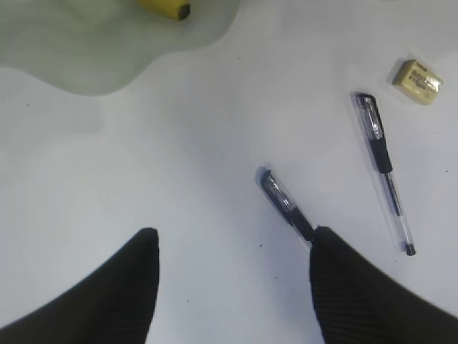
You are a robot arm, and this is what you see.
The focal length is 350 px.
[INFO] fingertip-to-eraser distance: 229 mm
